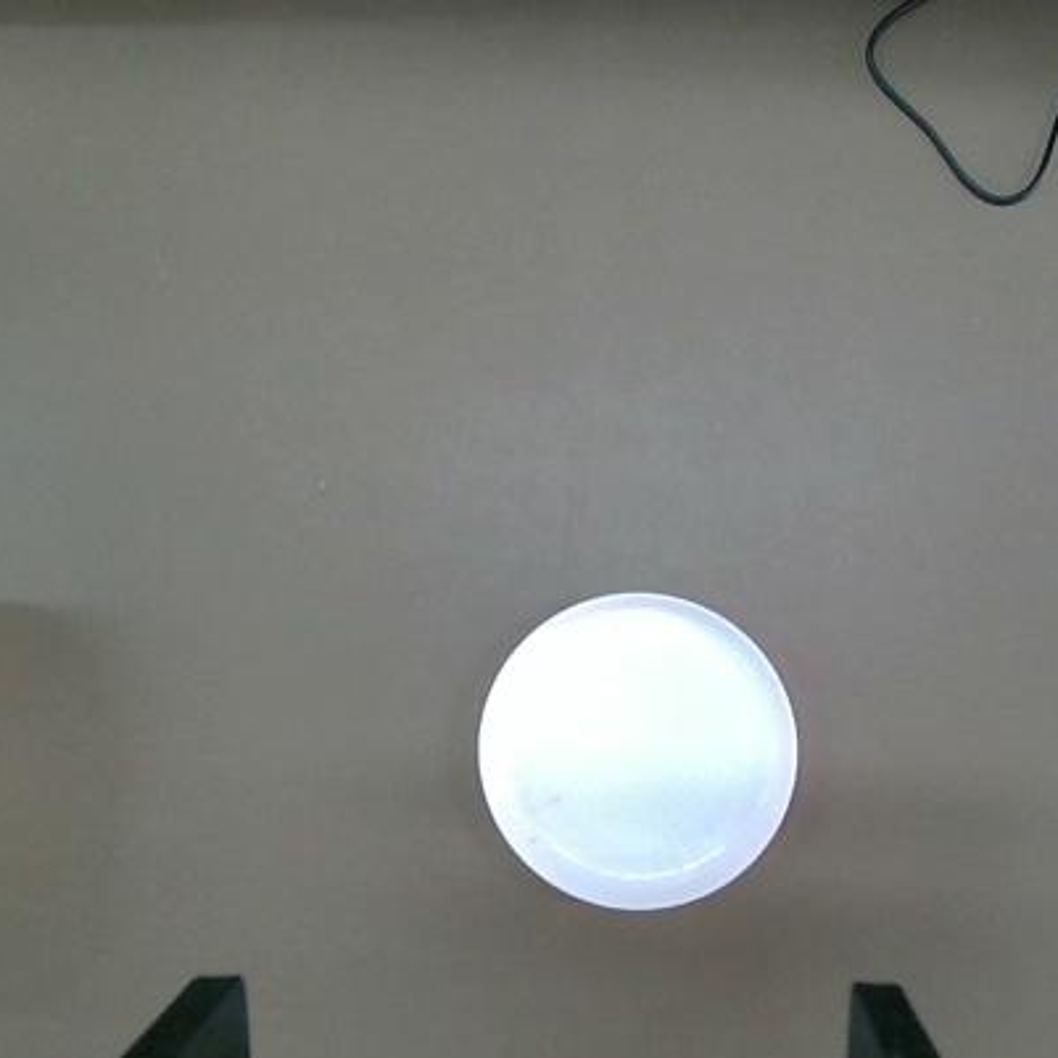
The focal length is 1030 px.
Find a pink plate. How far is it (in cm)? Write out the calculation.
Position in the image: (637, 750)
Edges: (478, 751), (798, 751)
Span in the image = 798 - 478 = 320 px
Real span ~ 18.9 cm
Depth = focal length * real span / span in the image = 1030 * 18.9 / 320 = 60.8 cm
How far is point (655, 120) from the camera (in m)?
0.61
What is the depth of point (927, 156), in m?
0.60
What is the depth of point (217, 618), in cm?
62.8
